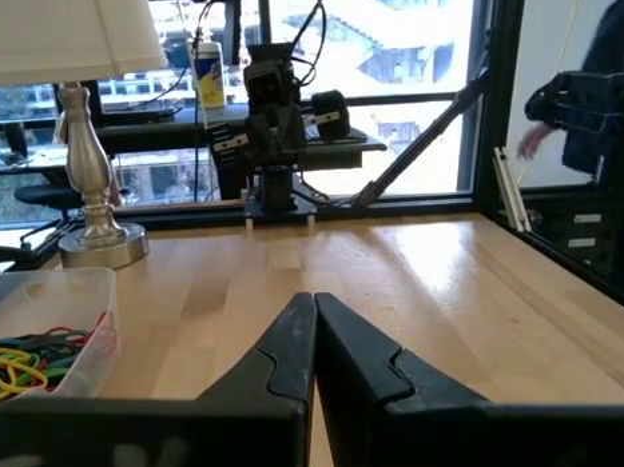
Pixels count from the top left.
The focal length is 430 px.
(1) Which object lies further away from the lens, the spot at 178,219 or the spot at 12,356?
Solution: The spot at 178,219
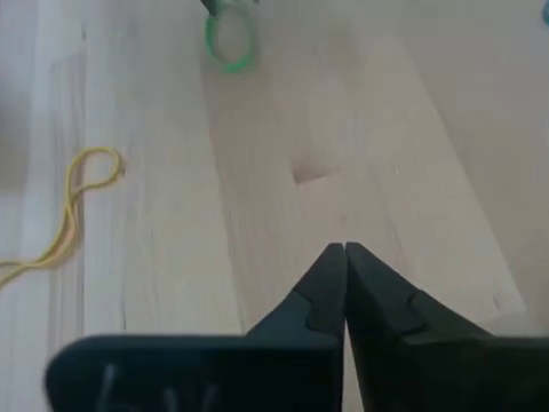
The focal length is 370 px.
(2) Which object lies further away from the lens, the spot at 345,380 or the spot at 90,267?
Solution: The spot at 90,267
